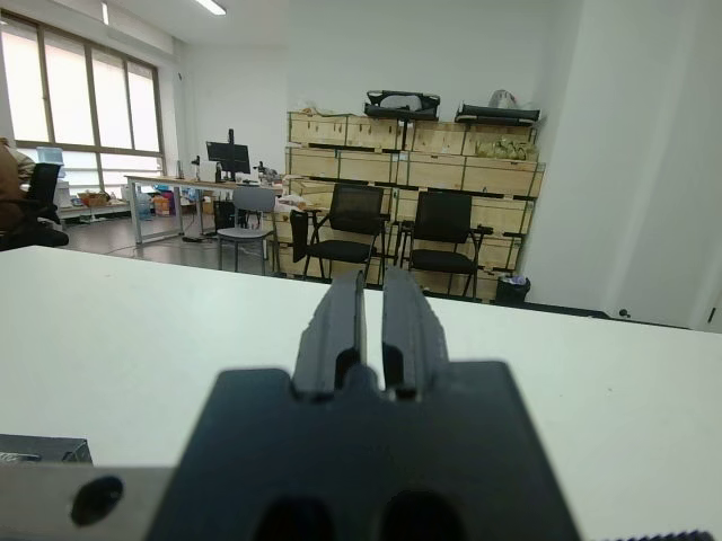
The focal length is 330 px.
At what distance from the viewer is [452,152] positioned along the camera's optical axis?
2628mm

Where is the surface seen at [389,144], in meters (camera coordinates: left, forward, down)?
(-0.139, 2.689, -1.162)

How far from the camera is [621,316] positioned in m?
2.469

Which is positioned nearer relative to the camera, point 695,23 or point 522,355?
point 522,355

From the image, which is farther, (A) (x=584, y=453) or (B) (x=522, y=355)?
(B) (x=522, y=355)

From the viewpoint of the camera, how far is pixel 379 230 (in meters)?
2.591

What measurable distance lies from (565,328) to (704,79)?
2.653m

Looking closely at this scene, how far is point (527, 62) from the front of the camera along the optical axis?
2.503m

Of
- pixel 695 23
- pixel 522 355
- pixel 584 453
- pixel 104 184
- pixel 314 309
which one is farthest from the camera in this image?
pixel 104 184

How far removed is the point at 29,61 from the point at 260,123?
207.4 centimetres

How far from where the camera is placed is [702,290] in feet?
7.510

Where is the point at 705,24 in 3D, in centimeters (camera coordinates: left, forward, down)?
(-203.6, 188.9, -162.2)

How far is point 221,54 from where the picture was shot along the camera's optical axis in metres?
3.674

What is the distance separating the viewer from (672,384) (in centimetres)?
39.0

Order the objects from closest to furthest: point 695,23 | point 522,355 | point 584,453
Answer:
point 584,453, point 522,355, point 695,23

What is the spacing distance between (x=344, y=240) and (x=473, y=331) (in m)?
2.297

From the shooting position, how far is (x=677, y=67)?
6.558 feet

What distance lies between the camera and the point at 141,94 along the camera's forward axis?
400.6 centimetres

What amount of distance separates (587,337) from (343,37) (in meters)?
3.055

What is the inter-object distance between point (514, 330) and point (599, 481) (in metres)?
0.270

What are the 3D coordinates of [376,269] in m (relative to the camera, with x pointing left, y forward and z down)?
(-0.031, 2.725, -0.158)

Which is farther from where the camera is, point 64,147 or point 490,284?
point 64,147

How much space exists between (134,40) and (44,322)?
4611 millimetres
